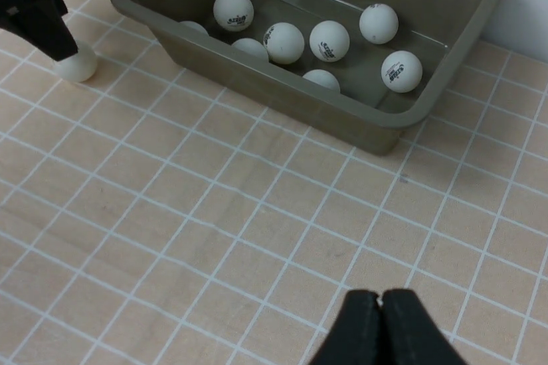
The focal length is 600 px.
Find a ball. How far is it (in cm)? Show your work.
Location: (328, 36)
Opposite edges: (329, 20), (329, 62)
Span in the image = 62 − 20 = 42 px
Real span ≈ 4.0 cm
Depth = focal length × real span / span in the image = 600 × 4.0 / 42 = 57.1 cm
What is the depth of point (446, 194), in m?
0.535
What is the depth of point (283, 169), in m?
0.541
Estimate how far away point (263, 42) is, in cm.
62.4
